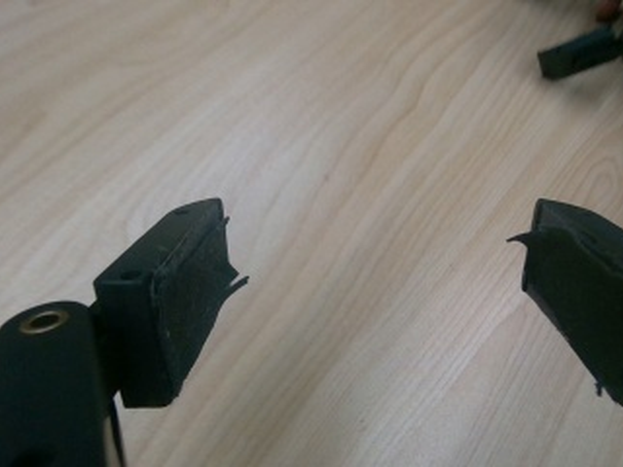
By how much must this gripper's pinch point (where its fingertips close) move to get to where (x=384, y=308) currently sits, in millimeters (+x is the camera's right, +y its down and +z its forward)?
(13, 31, 76)

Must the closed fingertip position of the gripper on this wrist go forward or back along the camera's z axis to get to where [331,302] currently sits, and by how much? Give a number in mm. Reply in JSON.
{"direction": "forward", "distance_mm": 75}

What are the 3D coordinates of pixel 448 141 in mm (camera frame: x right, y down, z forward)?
(77, -52, 230)

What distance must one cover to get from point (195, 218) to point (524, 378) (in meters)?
0.16

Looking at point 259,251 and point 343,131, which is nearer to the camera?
point 259,251

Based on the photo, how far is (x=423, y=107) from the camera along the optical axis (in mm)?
238

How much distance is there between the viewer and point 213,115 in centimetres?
22.0

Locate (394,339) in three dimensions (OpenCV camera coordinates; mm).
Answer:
(36, 46, 181)

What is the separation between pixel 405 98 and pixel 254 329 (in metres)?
0.15

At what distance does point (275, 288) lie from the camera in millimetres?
185

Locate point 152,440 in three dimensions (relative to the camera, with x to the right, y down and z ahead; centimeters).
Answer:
(-5.7, 7.5, 15.8)

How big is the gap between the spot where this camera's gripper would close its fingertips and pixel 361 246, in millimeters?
88

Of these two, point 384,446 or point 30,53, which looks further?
point 30,53

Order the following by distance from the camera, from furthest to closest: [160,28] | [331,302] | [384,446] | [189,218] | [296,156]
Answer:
[160,28], [296,156], [331,302], [384,446], [189,218]

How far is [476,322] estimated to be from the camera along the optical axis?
0.614ft

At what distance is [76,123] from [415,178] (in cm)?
16.7

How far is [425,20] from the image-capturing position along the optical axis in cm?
27.0

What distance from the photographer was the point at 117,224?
19.1cm

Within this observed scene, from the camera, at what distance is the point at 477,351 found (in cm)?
18.2

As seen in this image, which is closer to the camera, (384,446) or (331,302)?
(384,446)

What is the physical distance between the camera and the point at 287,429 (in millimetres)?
163

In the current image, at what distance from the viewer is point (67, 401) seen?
0.188ft

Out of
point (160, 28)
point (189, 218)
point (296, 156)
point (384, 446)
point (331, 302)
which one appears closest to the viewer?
point (189, 218)

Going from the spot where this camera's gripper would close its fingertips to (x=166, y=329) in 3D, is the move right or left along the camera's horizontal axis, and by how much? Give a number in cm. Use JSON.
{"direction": "left", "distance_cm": 4.5}

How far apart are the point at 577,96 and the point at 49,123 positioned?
0.30 m

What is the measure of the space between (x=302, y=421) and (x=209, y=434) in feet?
0.12

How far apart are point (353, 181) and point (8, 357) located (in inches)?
6.55
